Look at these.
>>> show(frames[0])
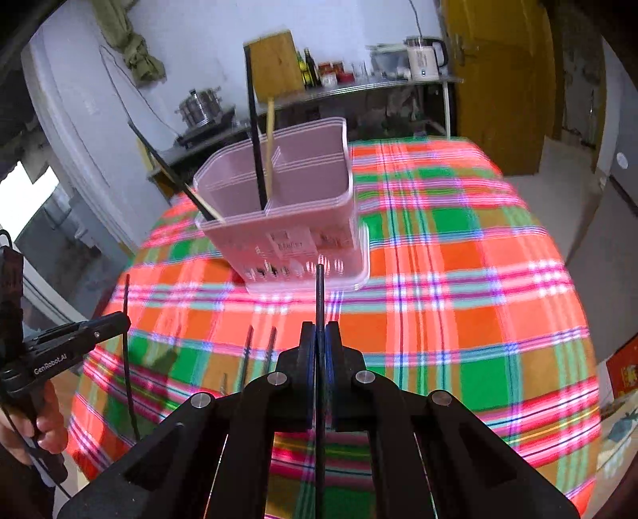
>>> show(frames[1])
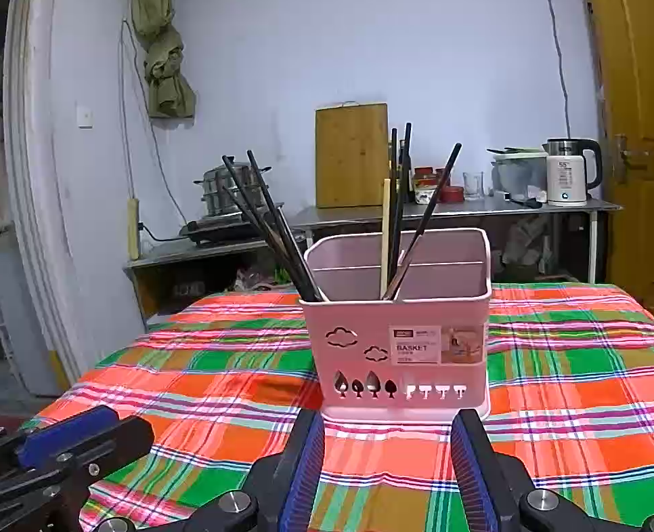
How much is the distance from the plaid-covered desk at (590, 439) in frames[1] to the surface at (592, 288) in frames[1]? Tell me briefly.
Close to 400 mm.

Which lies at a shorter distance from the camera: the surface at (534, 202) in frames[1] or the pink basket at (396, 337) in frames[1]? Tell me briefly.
Going with the pink basket at (396, 337) in frames[1].

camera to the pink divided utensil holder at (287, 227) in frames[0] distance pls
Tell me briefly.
196 mm from the camera.

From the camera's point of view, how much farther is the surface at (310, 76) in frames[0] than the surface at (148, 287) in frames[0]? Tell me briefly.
Roughly 809 mm farther from the camera.

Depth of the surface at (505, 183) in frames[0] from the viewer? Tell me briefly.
It's roughly 276 mm from the lens.

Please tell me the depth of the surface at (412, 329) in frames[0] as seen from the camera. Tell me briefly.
201 mm.

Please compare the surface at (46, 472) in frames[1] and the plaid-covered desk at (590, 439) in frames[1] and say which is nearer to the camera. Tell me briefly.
That would be the surface at (46, 472) in frames[1].

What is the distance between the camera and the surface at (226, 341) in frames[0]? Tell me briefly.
It's 248 mm away.

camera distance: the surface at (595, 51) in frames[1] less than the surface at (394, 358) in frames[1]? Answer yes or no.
no

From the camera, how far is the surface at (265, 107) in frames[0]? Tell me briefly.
Somewhere near 1074 mm.

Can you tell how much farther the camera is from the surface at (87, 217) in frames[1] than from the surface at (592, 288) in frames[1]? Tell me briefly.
Around 767 mm, I think.

